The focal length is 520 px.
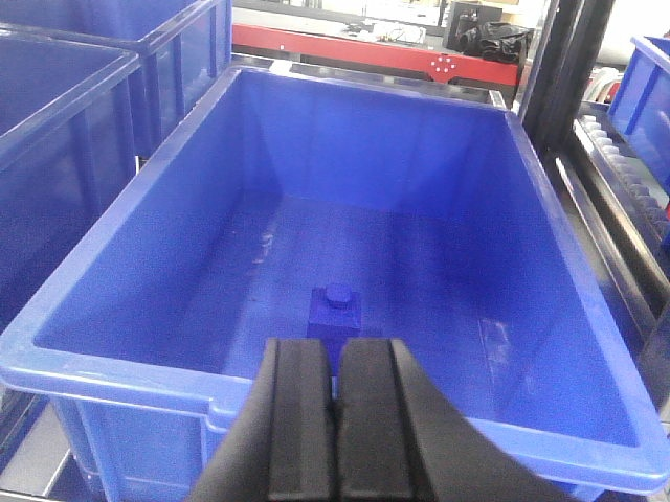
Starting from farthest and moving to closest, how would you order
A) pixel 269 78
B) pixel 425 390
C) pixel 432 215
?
pixel 432 215, pixel 269 78, pixel 425 390

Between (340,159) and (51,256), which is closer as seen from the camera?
(51,256)

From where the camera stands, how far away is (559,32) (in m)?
0.891

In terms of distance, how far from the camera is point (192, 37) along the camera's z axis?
0.835 meters

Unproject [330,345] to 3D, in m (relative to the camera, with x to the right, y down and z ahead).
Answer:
(-0.004, 0.098, 0.452)

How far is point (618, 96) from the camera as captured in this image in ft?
3.376

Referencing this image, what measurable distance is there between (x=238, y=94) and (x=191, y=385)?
445mm

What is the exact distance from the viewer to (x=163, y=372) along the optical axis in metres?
0.274

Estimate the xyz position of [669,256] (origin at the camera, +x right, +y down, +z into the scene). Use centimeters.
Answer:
(43.0, 2.9, 67.1)

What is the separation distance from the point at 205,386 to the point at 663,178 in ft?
2.949

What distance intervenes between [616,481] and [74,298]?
1.032ft

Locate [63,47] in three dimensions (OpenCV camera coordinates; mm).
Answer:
(-339, -233, 650)

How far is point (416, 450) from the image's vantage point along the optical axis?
77 mm

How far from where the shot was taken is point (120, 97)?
0.623 meters

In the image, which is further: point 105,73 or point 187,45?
point 187,45

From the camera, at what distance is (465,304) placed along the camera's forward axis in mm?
580

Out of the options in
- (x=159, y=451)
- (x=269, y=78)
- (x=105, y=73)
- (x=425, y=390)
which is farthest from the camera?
(x=269, y=78)

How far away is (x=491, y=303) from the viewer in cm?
54.1

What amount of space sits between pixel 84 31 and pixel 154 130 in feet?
1.764

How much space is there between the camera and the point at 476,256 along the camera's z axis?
2.032 ft

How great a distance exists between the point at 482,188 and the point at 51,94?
570mm

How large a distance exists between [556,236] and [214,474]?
0.398 metres

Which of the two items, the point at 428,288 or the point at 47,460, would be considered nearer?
the point at 47,460
